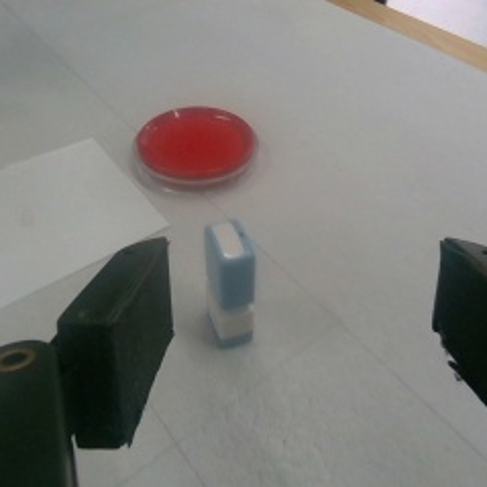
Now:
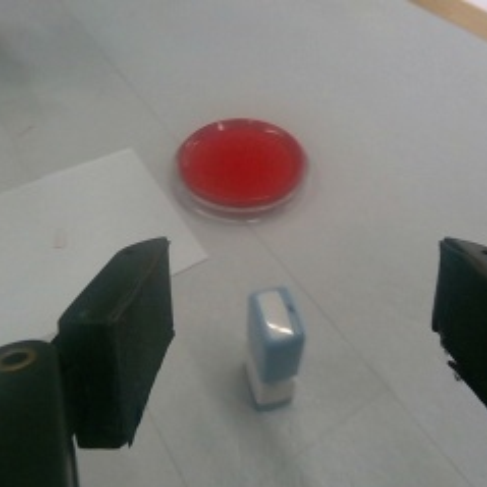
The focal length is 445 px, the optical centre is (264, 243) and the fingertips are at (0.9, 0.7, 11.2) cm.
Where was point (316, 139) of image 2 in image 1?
[265, 123]
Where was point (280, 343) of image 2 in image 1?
[232, 262]
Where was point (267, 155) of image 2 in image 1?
[220, 136]
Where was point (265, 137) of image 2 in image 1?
[218, 122]
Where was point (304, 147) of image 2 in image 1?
[254, 129]
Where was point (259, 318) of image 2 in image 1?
[215, 246]
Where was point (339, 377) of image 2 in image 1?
[294, 317]
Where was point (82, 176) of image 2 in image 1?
[46, 164]
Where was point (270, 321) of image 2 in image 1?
[226, 250]
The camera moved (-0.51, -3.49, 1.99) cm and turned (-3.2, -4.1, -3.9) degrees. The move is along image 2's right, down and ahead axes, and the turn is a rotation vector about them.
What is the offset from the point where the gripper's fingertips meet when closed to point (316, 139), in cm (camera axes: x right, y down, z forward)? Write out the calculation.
In image 1: (265, 123)
Lens distortion: small
Corrected for the turn = (265, 123) rotated by (3.2, 4.1, 3.9) degrees = (306, 97)
Parallax in y = 97 - 139 = -42 px
Pixels from centre = 97 - 243 = -146 px
Depth = (focal length · move down - pixels from centre · move ahead) / parallax = (445 · (-3.49) - (-146) · 1.99) / (-42) = (-1553.05 - (-290.54)) / (-42) = -1262.51 / (-42) = 30.1 cm
Right of the camera = (x - centre x) · depth / focal length = (316 - 264) · 30.1 / 445 = 3.5 cm
Down from the camera = (y - centre y) · depth / focal length = (139 - 243) · 30.1 / 445 = -7.0 cm
Offset = (right, down, depth) - fingertips = (3.5, -7.0, 30.1) - (0.9, 0.7, 11.2) = (2.6, -7.7, 18.9) cm
Between the fingers? no
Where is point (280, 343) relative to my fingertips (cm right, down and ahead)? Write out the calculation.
In image 1: (232, 262)
Lens distortion: small
Corrected for the turn = (232, 262) rotated by (3.2, 4.1, 3.9) degrees = (264, 236)
Parallax in y = 236 - 343 = -107 px
Pixels from centre = 236 - 243 = -7 px
Depth = (focal length · move down - pixels from centre · move ahead) / parallax = (445 · (-3.49) - (-7) · 1.99) / (-107) = (-1553.05 - (-13.93)) / (-107) = -1539.12 / (-107) = 14.4 cm
Right of the camera = (x - centre x) · depth / focal length = (280 - 264) · 14.4 / 445 = 0.5 cm
Down from the camera = (y - centre y) · depth / focal length = (343 - 243) · 14.4 / 445 = 3.2 cm
Offset = (right, down, depth) - fingertips = (0.5, 3.2, 14.4) - (0.9, 0.7, 11.2) = (-0.4, 2.5, 3.2) cm
Between the fingers? no
